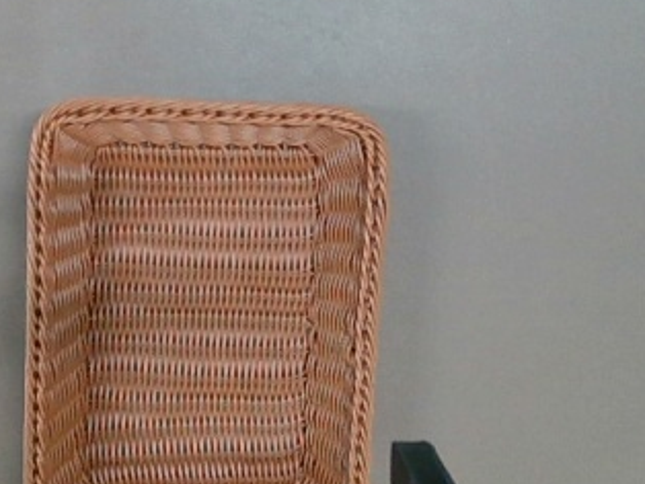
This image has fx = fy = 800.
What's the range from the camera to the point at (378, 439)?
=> 65.1cm.
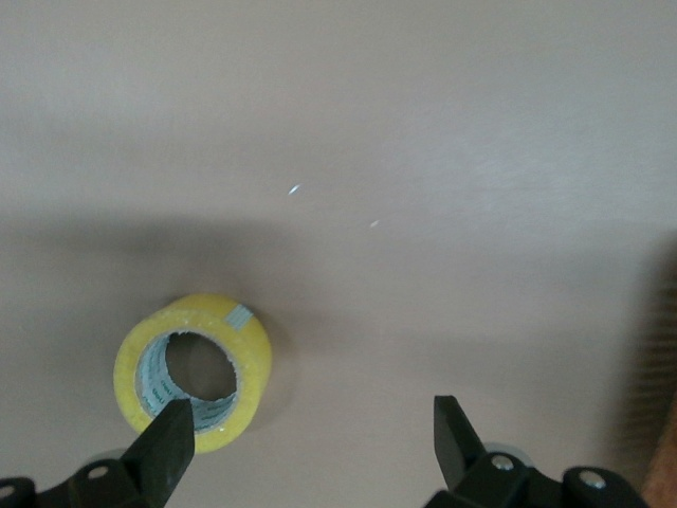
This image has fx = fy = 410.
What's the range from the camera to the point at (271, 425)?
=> 34.6cm.
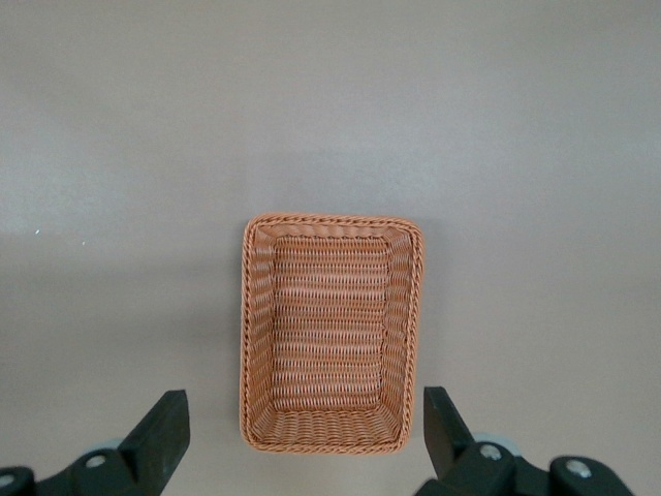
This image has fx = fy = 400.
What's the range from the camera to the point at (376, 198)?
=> 59.3cm.
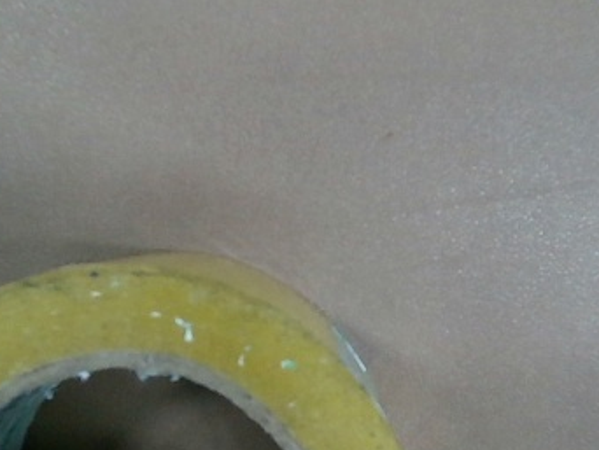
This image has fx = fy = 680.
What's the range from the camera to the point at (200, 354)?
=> 11.3cm.
